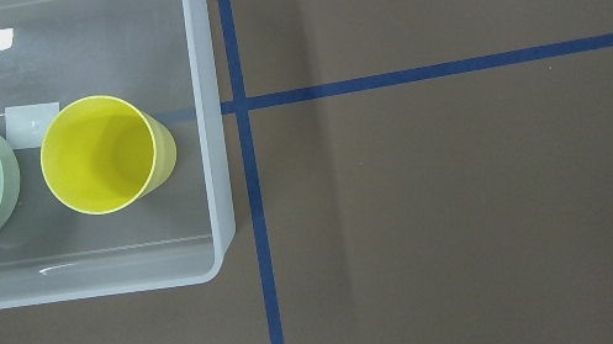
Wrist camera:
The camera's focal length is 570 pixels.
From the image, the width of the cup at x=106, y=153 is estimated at 0.080 m.
